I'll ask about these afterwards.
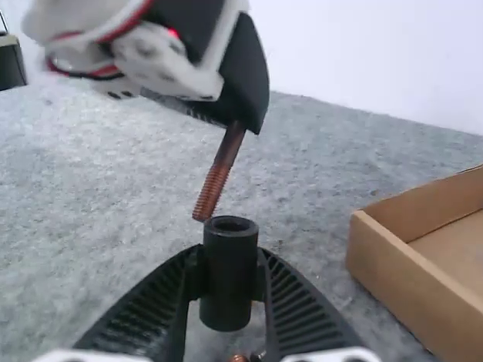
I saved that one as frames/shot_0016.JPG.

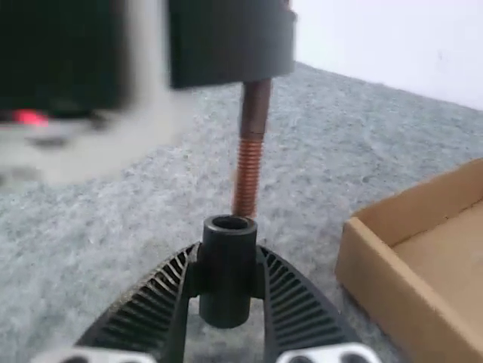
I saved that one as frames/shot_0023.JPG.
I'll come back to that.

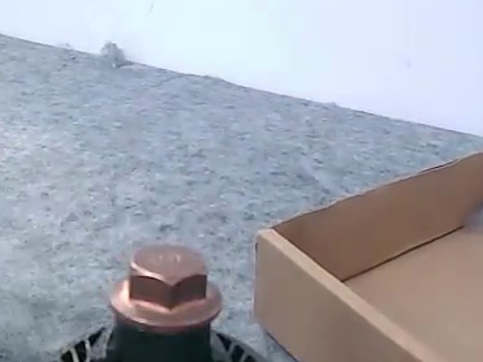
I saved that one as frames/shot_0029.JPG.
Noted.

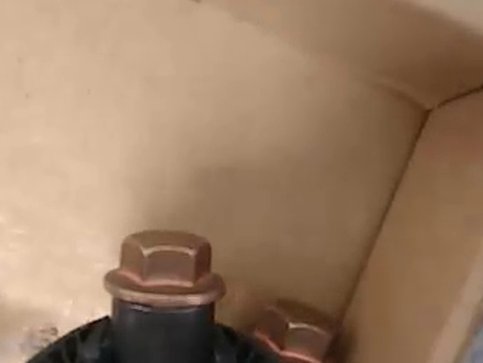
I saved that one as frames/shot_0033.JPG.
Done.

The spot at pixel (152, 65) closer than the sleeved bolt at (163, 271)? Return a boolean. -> False
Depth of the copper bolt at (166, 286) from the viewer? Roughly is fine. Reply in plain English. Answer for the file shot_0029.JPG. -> Close to 4 inches.
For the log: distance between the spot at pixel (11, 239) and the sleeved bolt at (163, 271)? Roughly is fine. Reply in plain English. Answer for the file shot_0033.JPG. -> roughly 2 inches
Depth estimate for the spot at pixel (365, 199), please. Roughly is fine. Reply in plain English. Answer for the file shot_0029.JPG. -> Approximately 9 inches.
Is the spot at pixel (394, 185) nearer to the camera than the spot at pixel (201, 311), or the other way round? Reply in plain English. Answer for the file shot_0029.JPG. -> the spot at pixel (201, 311)
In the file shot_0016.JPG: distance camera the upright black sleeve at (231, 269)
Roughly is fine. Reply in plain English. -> Roughly 4 inches.
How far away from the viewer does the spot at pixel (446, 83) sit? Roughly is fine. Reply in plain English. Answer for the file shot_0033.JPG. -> Depth: 5 inches.
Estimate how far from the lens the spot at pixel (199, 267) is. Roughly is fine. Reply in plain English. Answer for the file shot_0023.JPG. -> Maybe 5 inches.
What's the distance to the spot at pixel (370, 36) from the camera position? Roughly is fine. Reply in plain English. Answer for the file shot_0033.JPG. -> It's about 5 inches away.
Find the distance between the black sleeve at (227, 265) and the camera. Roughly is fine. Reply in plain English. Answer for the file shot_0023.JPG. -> Looks like 4 inches.
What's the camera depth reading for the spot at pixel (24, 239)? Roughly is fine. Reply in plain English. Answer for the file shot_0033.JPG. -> 5 inches.
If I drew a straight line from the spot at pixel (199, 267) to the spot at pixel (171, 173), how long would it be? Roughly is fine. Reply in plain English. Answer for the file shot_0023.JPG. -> Around 6 inches.
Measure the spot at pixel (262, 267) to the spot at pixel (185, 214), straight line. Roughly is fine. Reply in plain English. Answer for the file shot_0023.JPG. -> Approximately 4 inches.
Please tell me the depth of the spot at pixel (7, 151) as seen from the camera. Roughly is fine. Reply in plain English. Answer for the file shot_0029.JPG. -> That's 14 inches.
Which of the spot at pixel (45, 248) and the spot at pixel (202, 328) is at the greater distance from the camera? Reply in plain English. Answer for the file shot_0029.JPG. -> Looks like the spot at pixel (45, 248).
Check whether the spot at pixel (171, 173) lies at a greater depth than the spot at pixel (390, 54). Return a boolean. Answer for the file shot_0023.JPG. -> False
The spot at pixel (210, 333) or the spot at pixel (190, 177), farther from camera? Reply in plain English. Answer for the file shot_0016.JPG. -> My answer is the spot at pixel (190, 177).
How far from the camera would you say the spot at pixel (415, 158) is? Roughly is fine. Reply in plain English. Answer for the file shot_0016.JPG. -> 12 inches from the camera.
